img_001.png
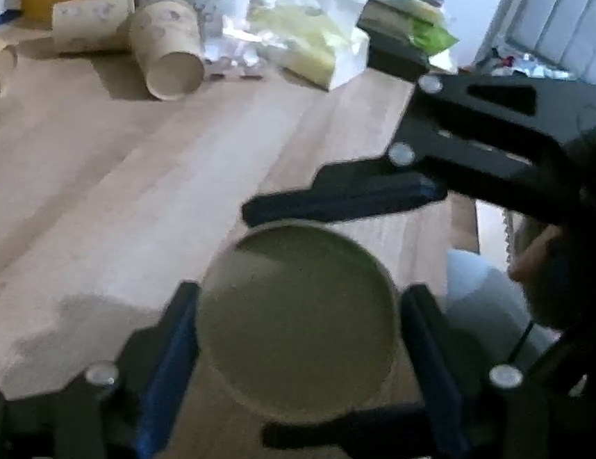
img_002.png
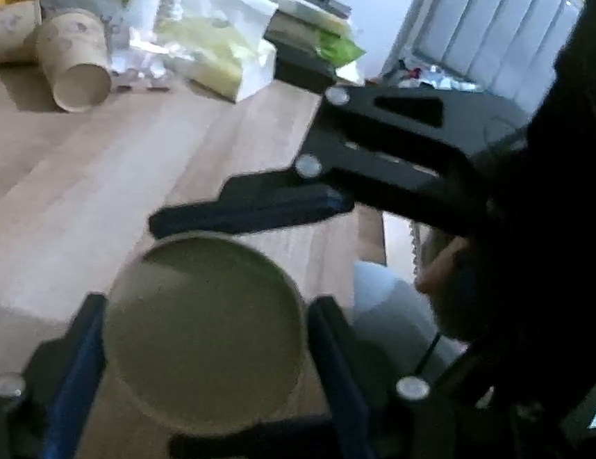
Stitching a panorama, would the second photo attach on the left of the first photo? no
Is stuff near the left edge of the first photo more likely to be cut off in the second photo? yes
